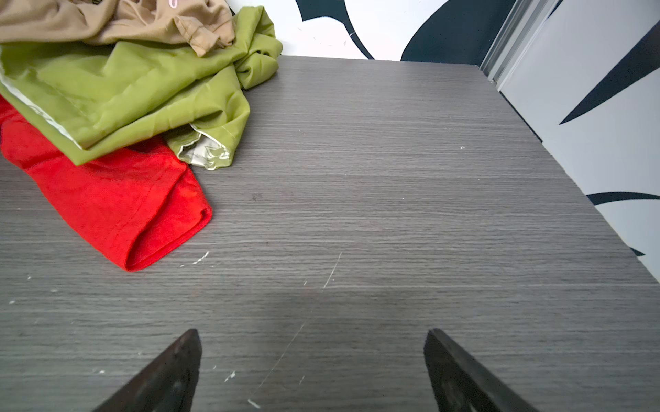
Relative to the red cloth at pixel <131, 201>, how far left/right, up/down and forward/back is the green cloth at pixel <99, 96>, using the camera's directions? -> left by 3.3 centimetres, up by 7.8 centimetres, forward by 0.9 centimetres
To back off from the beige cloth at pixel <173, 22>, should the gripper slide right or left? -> right
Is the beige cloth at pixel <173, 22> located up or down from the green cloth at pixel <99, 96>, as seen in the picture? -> up
